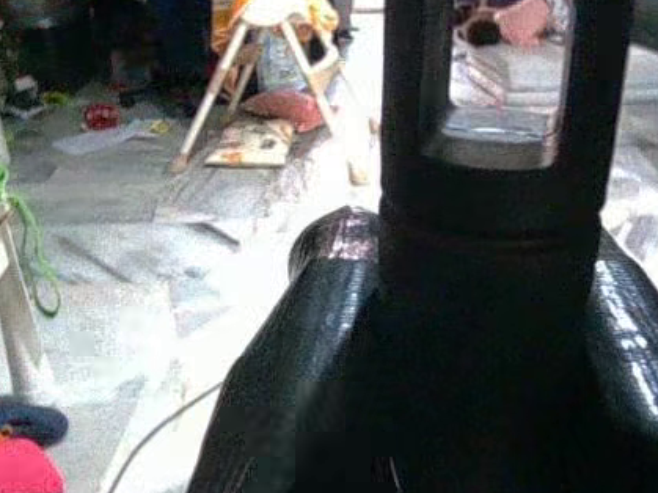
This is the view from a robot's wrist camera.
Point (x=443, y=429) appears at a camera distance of 6.8 centimeters.
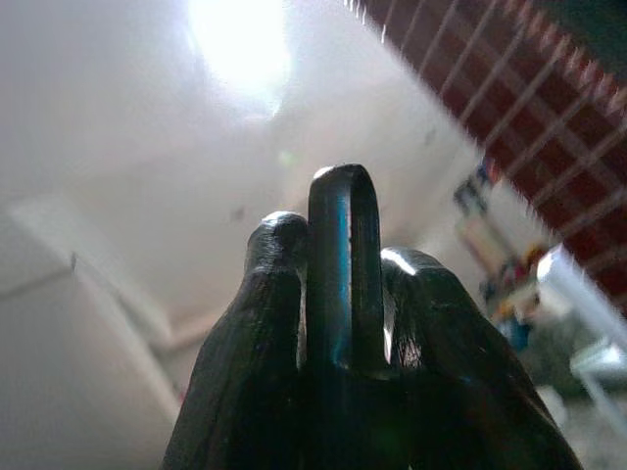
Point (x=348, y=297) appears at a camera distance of 7.5 centimeters.
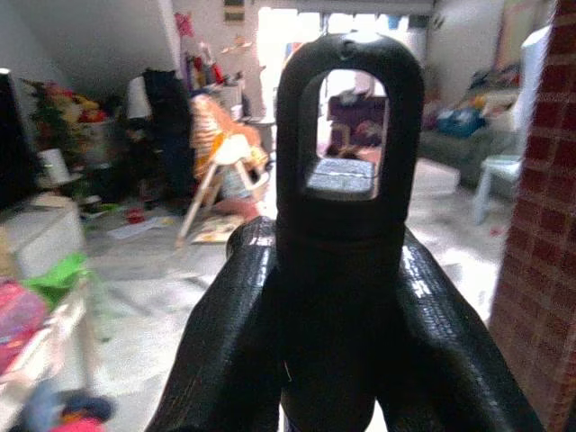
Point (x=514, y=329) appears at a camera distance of 63.3 centimeters.
